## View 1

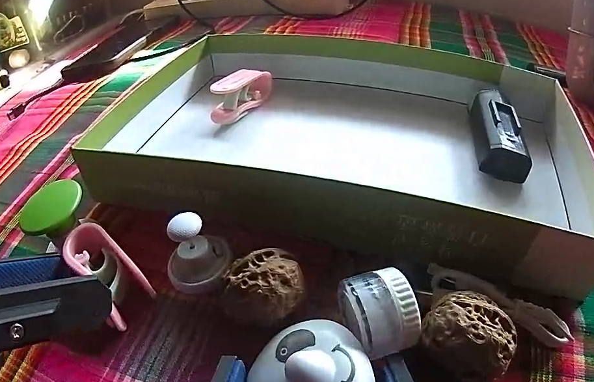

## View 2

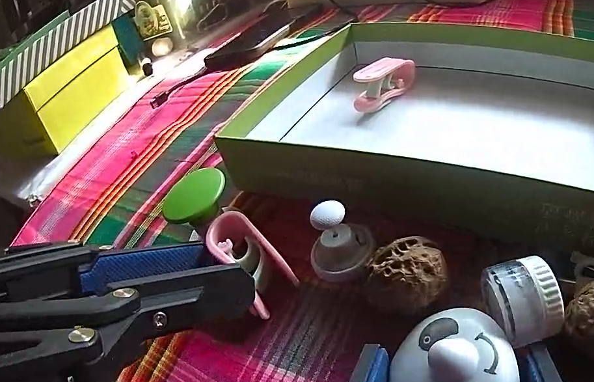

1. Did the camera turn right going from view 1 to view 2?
no
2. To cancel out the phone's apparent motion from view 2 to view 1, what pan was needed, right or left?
left
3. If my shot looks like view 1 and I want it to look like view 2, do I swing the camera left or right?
left
